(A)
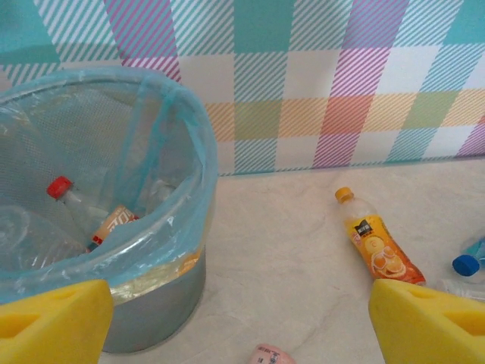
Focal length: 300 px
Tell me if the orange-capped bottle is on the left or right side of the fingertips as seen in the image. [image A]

right

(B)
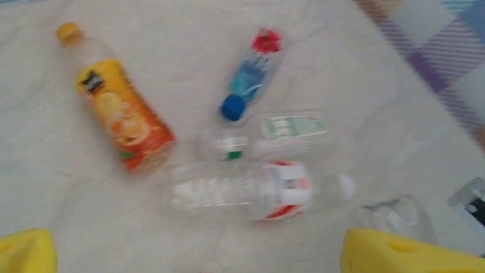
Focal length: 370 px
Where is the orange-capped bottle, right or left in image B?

left

